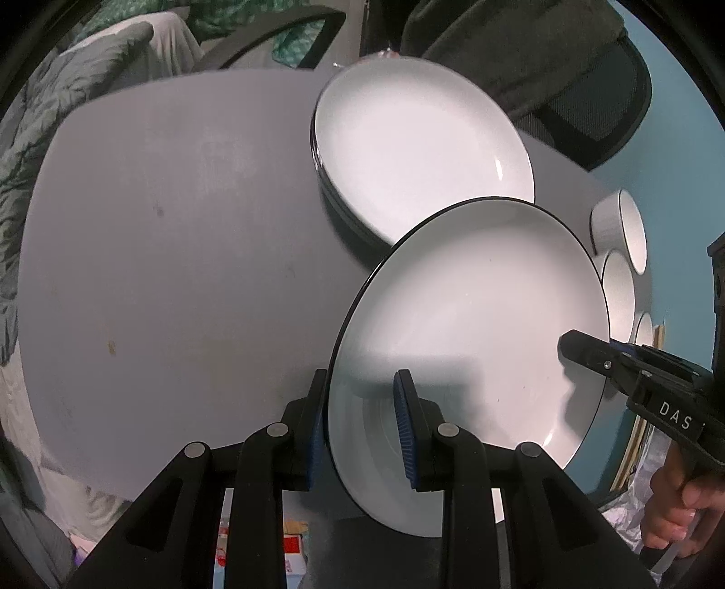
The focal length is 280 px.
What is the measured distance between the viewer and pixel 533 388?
0.448 feet

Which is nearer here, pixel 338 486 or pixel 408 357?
pixel 408 357

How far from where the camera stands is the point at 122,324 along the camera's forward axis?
5.44 inches

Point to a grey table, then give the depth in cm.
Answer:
[172, 271], 14.9 cm

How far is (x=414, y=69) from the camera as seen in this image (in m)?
0.148

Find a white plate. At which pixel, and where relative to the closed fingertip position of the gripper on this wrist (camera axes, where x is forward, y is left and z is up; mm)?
[471,344], offset (-1, -55, 16)

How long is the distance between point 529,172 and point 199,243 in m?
0.242

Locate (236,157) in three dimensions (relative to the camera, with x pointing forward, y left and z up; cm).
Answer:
(15.7, 8.5, 10.1)

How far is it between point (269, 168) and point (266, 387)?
0.473ft

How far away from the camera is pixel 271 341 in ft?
0.543

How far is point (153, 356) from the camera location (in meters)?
0.145

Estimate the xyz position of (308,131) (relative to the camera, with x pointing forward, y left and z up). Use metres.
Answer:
(0.169, 0.037, 0.125)

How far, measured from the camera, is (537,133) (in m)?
0.348

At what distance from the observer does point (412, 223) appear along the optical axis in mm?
176

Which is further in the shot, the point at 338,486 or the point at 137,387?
the point at 338,486

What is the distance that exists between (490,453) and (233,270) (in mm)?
163

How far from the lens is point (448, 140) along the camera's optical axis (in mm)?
181

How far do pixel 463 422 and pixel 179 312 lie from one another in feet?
0.596

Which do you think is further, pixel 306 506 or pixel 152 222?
pixel 306 506
